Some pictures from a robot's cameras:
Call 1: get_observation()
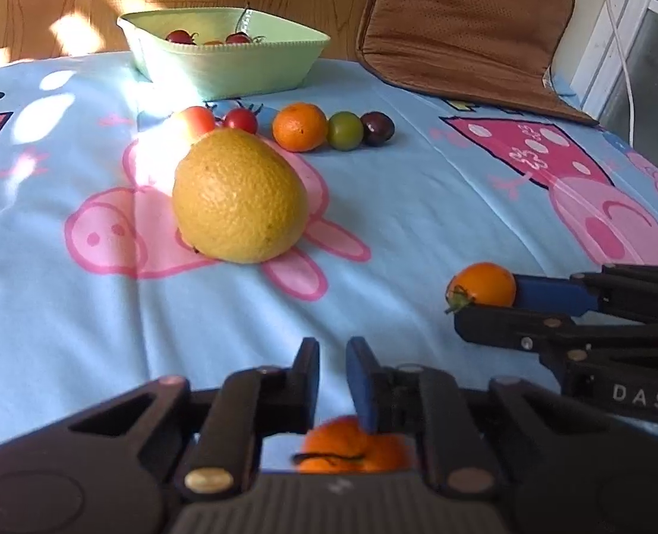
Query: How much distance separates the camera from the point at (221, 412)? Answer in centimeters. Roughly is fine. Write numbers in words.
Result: Eight centimetres
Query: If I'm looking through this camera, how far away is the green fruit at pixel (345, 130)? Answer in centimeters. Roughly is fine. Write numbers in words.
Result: Thirty-one centimetres
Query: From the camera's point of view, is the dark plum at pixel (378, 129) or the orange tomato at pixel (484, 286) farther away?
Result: The dark plum
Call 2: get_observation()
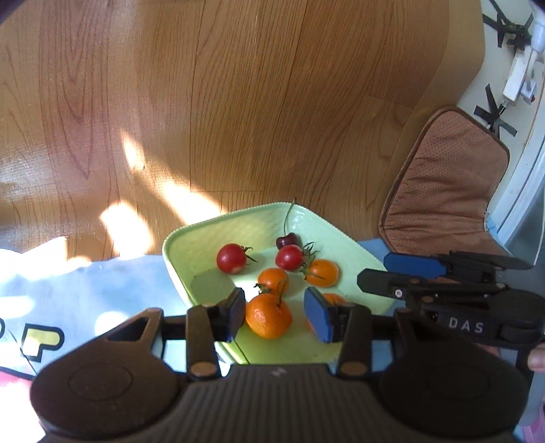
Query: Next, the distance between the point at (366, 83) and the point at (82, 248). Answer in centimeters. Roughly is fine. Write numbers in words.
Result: Thirty-eight centimetres
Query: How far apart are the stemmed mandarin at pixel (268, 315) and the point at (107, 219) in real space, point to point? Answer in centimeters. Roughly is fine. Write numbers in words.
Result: Twenty-three centimetres
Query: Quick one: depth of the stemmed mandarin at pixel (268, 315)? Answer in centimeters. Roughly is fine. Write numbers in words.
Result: Nineteen centimetres
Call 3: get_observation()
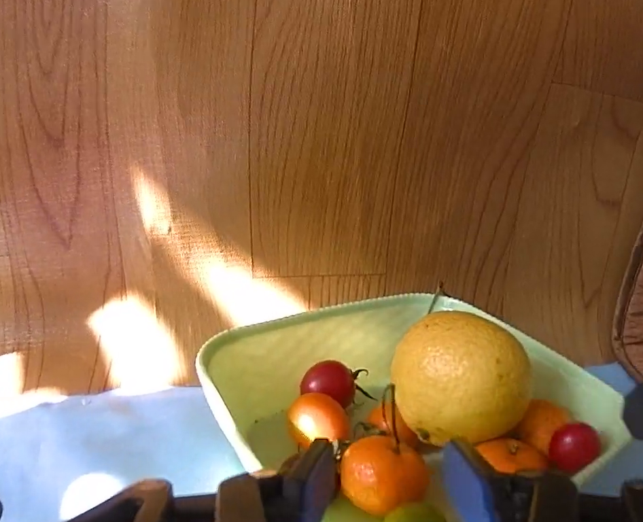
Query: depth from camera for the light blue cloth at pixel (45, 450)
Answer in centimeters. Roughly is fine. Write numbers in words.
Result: Twenty-four centimetres
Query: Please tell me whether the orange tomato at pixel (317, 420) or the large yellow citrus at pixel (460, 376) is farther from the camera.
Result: The orange tomato
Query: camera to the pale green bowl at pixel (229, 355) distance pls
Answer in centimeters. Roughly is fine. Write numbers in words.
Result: Twenty-six centimetres
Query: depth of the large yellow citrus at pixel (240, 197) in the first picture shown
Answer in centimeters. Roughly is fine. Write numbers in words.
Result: Eighteen centimetres
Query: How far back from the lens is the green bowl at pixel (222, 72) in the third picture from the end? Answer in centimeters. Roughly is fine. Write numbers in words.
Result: Thirty-three centimetres
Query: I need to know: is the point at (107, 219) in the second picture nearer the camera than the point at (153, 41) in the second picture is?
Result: No
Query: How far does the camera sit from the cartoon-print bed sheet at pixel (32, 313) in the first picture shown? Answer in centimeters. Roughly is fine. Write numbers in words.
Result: Sixteen centimetres
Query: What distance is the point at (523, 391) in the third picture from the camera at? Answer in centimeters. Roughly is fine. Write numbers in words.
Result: Twenty centimetres
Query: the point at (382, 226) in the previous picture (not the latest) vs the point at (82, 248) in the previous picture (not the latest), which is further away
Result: The point at (382, 226) in the previous picture (not the latest)
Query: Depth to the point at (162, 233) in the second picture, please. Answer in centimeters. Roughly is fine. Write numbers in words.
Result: Twenty-nine centimetres
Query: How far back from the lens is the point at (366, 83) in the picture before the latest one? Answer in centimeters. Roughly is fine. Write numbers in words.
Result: Twenty-three centimetres
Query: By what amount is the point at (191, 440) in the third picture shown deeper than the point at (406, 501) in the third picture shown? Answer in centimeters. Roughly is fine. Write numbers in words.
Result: Six centimetres
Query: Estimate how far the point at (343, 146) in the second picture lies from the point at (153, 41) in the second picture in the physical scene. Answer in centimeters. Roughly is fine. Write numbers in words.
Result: Twenty-five centimetres
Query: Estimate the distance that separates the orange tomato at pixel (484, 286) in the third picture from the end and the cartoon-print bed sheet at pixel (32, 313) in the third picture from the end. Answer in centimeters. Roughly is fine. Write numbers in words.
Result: Twenty-one centimetres
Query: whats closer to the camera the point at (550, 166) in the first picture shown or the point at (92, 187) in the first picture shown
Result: The point at (92, 187) in the first picture shown
